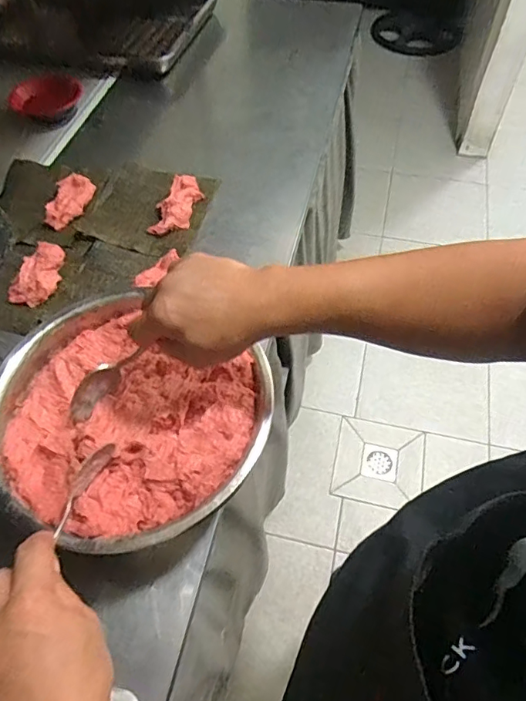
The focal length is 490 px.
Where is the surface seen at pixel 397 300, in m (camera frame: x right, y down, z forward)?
(0.105, -0.039, 0.384)

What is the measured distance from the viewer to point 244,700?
1100mm

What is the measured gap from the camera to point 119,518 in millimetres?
437

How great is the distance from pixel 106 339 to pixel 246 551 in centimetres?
58.3

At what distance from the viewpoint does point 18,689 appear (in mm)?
278

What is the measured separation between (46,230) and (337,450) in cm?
98.6

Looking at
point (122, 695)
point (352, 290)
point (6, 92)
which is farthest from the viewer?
point (6, 92)

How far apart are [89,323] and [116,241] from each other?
0.794ft

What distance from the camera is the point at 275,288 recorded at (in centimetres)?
40.2

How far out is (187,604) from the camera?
502mm

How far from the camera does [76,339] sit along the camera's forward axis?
570 millimetres

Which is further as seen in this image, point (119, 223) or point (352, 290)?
point (119, 223)

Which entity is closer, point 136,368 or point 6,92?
point 136,368

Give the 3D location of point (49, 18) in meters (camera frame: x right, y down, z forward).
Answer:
(-0.465, -0.725, 1.072)

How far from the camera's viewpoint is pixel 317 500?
1367 millimetres

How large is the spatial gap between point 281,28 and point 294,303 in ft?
3.534

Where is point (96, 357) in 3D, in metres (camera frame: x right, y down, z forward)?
(-0.191, 0.008, 0.565)

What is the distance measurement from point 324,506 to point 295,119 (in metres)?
0.980

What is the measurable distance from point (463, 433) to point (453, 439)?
58 mm

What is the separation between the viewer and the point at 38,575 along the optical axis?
31.7cm

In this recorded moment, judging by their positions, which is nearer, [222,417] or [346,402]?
[222,417]

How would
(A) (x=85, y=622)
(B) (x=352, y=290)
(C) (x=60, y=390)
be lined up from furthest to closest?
(C) (x=60, y=390) > (B) (x=352, y=290) > (A) (x=85, y=622)

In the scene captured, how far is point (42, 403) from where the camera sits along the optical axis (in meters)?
0.536
